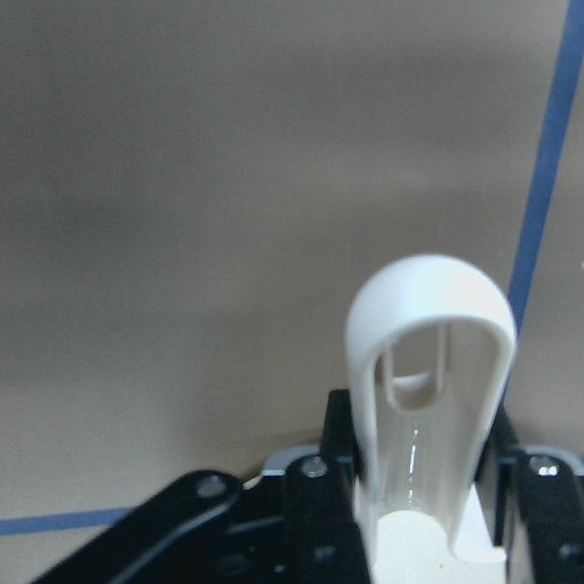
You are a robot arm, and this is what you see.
(1) How wide is the cream plastic handle, so I know how far to open the claw?
Solution: 4 centimetres
(2) Give the depth of the cream plastic handle relative to the camera.
Solution: 16 centimetres
